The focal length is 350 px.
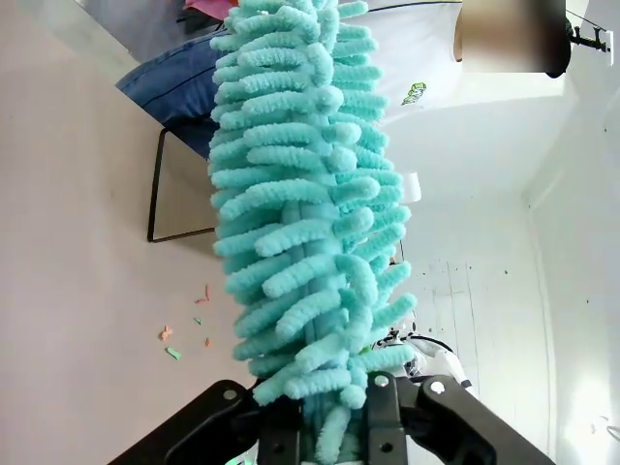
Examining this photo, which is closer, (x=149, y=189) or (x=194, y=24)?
(x=149, y=189)

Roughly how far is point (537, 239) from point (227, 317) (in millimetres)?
3828

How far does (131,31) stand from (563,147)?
10.739 ft

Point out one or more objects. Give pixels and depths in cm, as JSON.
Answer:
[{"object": "teal fluffy duster", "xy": [300, 193], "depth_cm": 11.2}]

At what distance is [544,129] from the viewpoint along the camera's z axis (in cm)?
239.6

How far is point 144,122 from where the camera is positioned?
0.53m

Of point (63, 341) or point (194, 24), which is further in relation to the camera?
point (194, 24)

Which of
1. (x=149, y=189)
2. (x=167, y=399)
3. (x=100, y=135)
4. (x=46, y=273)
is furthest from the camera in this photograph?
(x=149, y=189)

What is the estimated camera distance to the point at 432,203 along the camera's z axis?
3.96m

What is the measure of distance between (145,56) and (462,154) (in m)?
2.65

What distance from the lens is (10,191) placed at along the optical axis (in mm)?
282

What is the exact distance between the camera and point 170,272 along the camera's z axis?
55.4cm

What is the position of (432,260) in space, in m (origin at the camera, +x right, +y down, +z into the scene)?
(1.399, 0.255, 3.841)

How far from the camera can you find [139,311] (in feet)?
1.54

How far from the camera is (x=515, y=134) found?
2.53 meters

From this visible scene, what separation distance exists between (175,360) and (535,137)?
3.14 metres

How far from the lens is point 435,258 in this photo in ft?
12.58

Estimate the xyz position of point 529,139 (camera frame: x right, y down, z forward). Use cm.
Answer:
(191.8, -85.4, 257.0)
